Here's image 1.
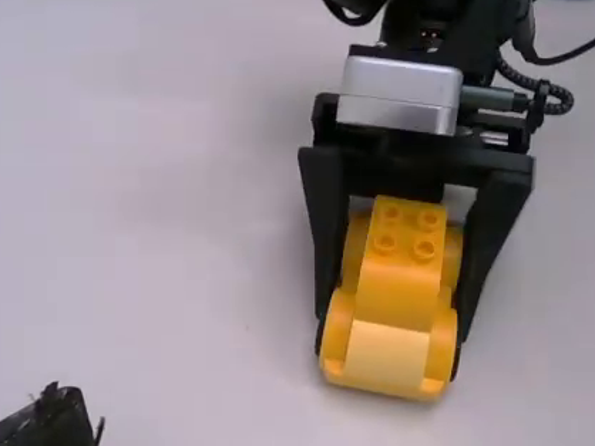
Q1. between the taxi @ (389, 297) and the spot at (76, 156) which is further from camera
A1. the spot at (76, 156)

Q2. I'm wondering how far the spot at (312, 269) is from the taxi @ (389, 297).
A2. 6.9cm

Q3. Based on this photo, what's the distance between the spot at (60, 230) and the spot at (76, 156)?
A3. 5.8cm

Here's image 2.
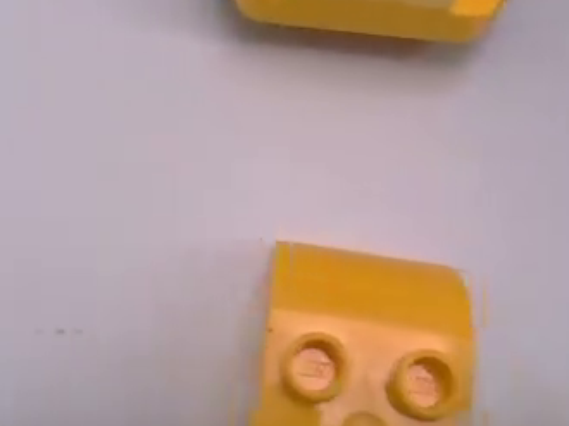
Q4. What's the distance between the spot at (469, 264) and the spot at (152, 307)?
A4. 6.0cm

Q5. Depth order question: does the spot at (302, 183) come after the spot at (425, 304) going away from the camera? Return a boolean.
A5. true

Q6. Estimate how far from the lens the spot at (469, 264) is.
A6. 13.0cm

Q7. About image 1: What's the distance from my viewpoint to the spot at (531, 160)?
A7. 23.4cm

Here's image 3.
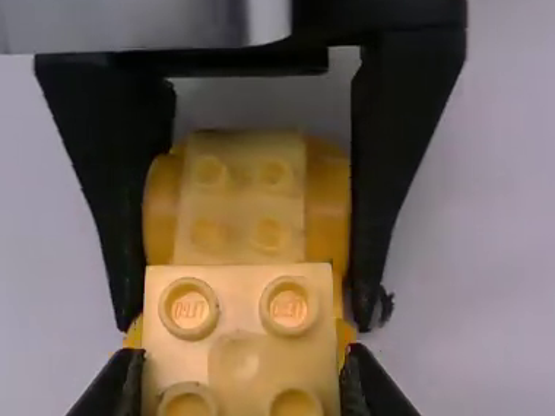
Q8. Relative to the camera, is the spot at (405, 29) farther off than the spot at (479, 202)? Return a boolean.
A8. false

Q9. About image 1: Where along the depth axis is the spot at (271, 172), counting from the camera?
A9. 33.7cm

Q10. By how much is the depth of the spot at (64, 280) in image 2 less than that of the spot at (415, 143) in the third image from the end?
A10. 12.1cm

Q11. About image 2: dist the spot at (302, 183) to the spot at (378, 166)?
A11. 1.6cm

